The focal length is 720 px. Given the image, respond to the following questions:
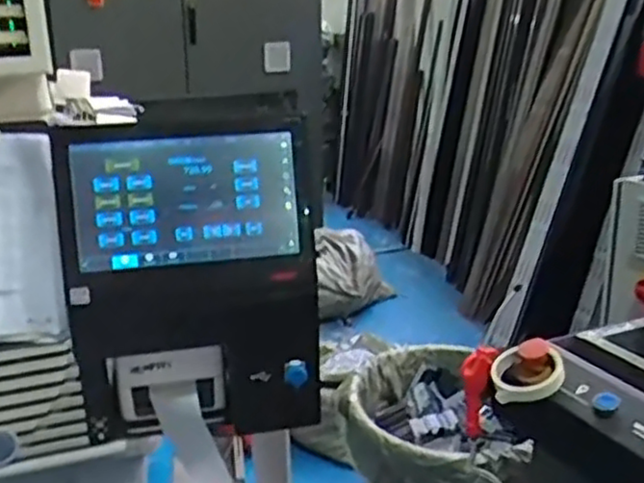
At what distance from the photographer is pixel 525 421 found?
984 millimetres

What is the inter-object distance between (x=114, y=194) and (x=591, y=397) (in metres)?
0.685

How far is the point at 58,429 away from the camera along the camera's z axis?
1860 millimetres

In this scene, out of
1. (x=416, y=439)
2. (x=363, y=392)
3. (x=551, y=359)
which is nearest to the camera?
(x=551, y=359)

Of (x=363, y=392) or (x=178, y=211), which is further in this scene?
(x=363, y=392)

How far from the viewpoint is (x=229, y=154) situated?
104.6 centimetres

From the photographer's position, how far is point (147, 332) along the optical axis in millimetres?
1082

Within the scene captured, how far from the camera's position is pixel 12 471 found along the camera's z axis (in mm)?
1899

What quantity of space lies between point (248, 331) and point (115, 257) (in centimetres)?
23.5

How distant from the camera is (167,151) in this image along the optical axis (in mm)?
1035

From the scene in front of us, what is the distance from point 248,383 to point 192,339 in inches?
4.53

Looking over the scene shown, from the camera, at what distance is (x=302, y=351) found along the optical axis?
1134mm

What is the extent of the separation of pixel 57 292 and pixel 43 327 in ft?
0.179

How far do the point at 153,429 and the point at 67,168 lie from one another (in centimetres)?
43.8

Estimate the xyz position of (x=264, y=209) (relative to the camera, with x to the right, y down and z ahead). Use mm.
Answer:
(-86, -48, 1067)

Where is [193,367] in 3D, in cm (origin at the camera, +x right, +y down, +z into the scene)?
(-20.0, 19.6, 112.3)

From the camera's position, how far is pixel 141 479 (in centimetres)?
208.0

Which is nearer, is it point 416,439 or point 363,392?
point 416,439

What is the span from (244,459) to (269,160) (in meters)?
0.505

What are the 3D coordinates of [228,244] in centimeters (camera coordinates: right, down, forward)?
(-13.6, 0.5, 104.8)

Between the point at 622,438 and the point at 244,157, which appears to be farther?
the point at 244,157

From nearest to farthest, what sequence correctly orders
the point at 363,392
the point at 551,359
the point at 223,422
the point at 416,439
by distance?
1. the point at 551,359
2. the point at 223,422
3. the point at 416,439
4. the point at 363,392

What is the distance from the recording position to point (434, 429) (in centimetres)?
178.2
